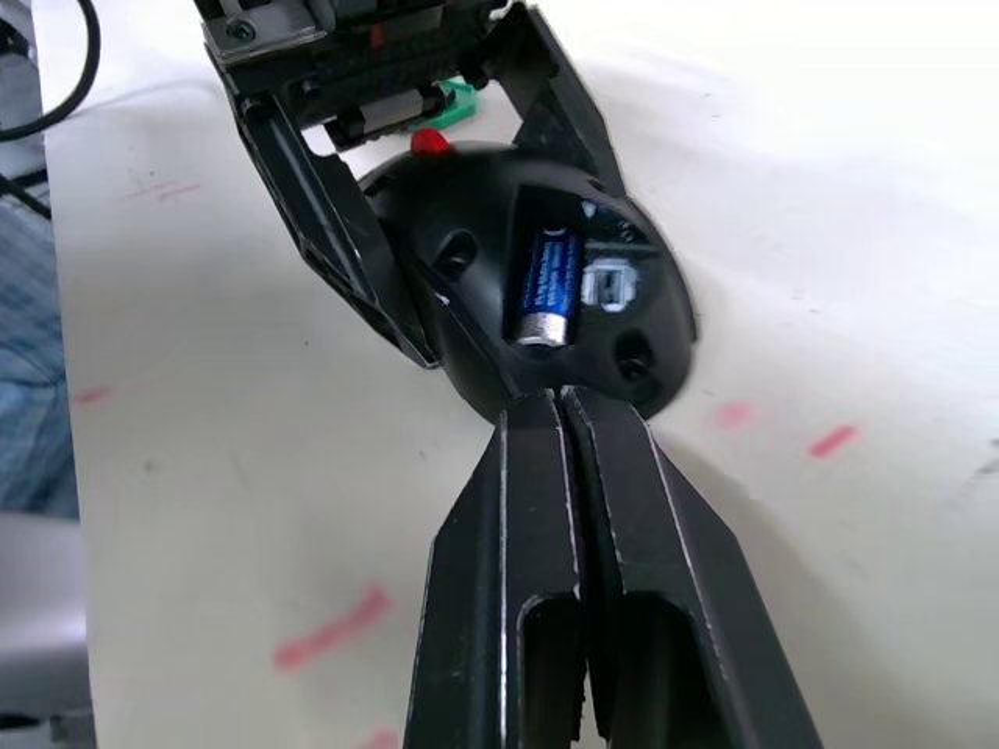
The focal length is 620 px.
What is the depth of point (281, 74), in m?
0.141
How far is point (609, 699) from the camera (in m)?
0.061
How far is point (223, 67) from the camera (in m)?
0.131
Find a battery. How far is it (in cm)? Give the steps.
Pixel: (547, 303)
Opposite edges: (525, 284), (576, 291)
Apparent size = √((576 - 525)² + (291 - 284)²) = 51 px
Physical size ≈ 1.1 cm
Depth = focal length × physical size / apparent size = 620 × 1.1 / 51 = 13.4 cm
